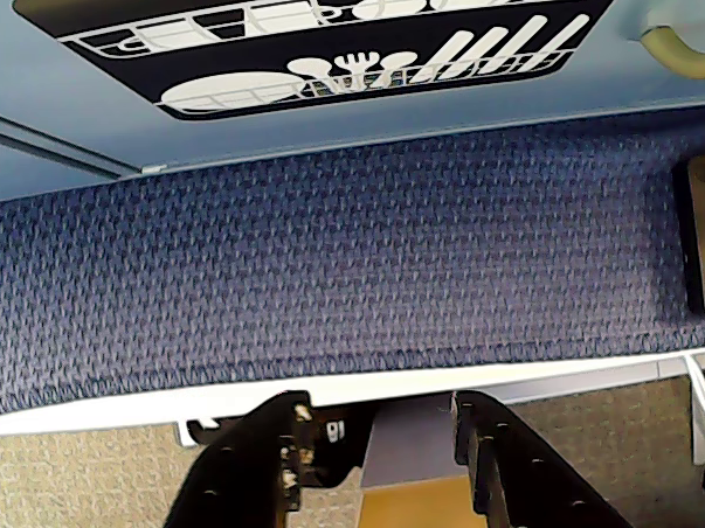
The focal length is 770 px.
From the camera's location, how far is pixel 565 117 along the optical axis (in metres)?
0.274

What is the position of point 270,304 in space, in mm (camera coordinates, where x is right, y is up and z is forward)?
(-31, -16, 296)

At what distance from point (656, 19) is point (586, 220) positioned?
0.115 m

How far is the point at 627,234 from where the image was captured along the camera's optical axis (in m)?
0.282

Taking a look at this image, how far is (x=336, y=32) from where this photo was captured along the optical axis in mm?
176

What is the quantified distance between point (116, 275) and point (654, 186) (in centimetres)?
20.9

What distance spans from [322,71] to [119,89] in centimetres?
5.4

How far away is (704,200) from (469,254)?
0.088 metres

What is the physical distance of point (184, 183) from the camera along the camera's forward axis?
0.295 m

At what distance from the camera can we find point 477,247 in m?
0.288

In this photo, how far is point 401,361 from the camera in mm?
294

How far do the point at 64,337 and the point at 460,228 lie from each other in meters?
0.162

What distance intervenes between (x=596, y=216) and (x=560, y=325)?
0.043 metres

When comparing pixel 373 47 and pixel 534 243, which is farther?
pixel 534 243

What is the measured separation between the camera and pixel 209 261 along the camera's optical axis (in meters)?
0.297

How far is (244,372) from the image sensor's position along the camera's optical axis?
29.9 cm

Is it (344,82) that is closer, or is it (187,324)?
(344,82)

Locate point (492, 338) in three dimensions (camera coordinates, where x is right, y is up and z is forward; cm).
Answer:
(5.4, -2.8, 29.1)

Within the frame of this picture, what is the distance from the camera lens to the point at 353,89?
0.222 meters

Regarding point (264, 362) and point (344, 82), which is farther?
point (264, 362)

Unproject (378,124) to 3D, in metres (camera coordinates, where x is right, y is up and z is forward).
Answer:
(0.009, 0.048, 0.264)
